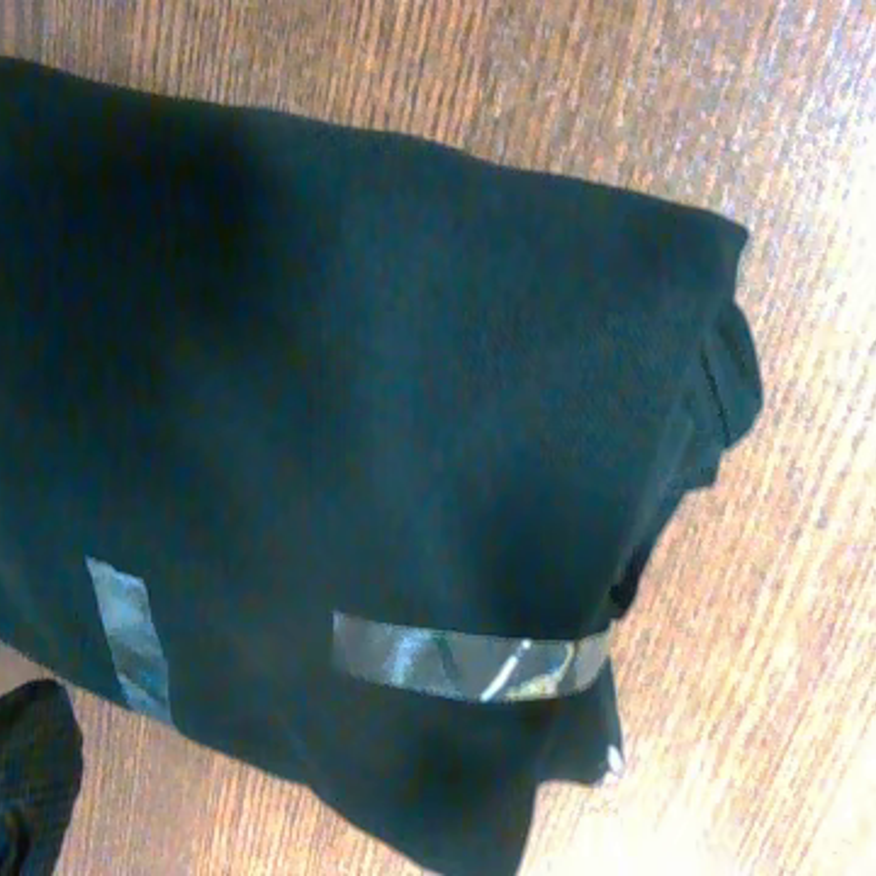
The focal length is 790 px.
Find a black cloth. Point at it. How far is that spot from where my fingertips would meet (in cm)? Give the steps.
Where the fingertips would meet: at (453, 724), depth ≈ 9.5 cm
Black cloth: at (324, 368), depth ≈ 12.7 cm
Ahead = object depth − fingertip depth = 12.7 − 9.5 = 3.2 cm
Right of the fingertips ≈ -2.1 cm
Down from the fingertips ≈ -4.6 cm
Total distance = √(ahead² + right² + down²) = √(3.2² + (-2.1)² + (-4.6)²) = 6.0 cm
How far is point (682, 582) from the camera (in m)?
0.173
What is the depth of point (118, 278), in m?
0.138
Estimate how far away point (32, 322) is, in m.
0.143
